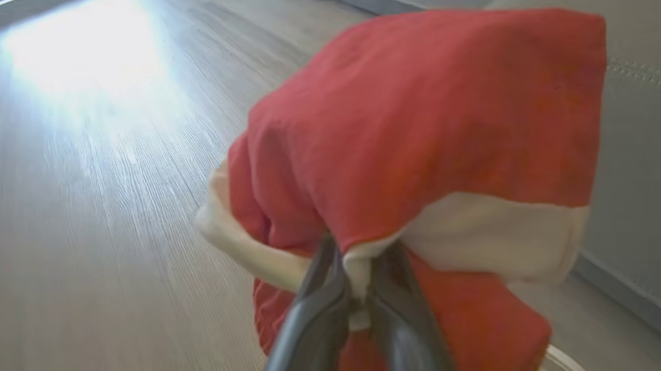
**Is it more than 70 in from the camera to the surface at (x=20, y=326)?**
No

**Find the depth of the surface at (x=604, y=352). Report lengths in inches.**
18.1 in

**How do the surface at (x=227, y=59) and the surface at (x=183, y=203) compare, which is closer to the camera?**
The surface at (x=183, y=203)

